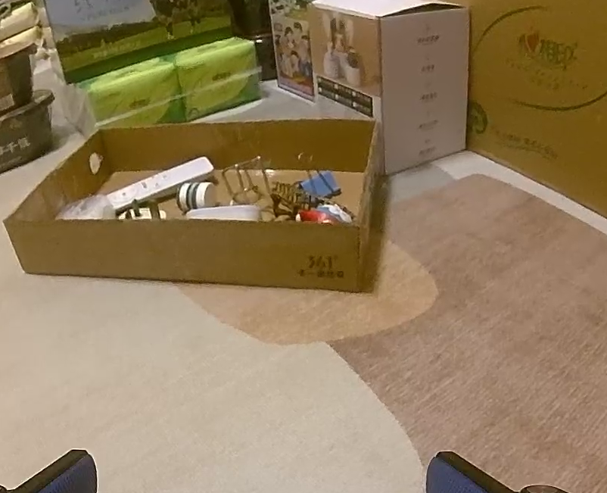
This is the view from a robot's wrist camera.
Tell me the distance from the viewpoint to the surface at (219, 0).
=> 82.0 centimetres, roughly.
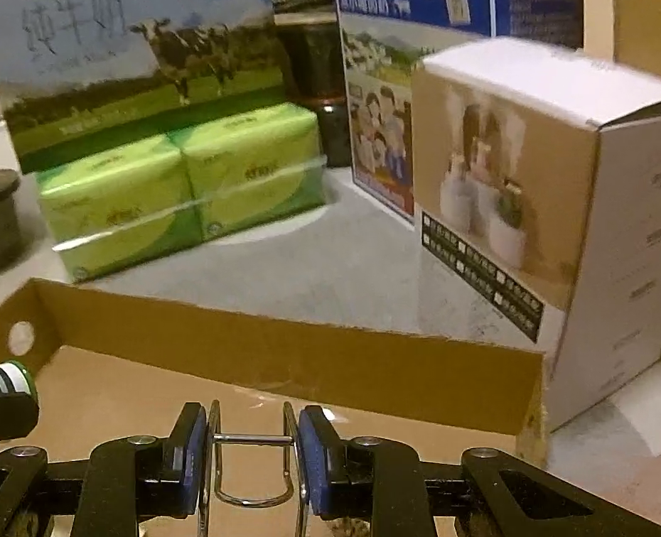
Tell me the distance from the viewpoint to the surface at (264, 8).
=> 46.7 centimetres, roughly.
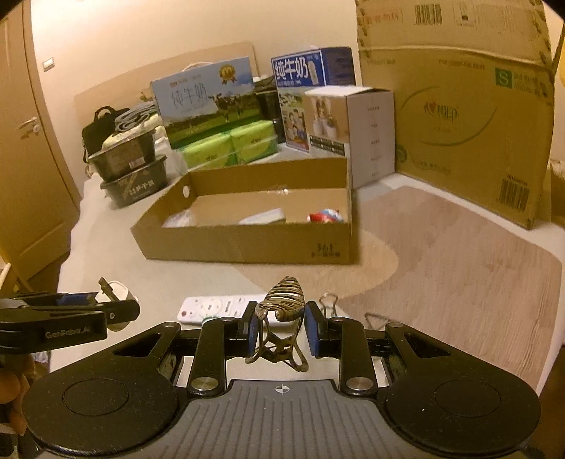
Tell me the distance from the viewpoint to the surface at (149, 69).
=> 127.5 centimetres, roughly.
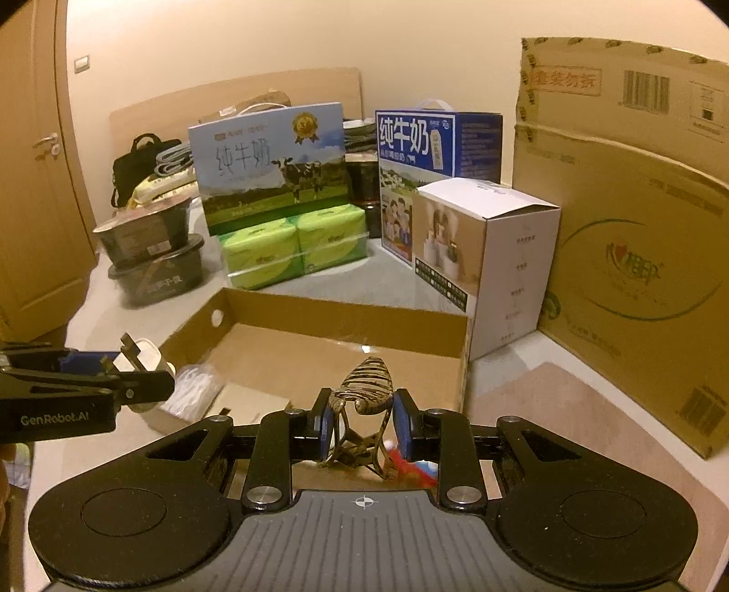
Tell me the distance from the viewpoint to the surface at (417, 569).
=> 4.0 centimetres, roughly.
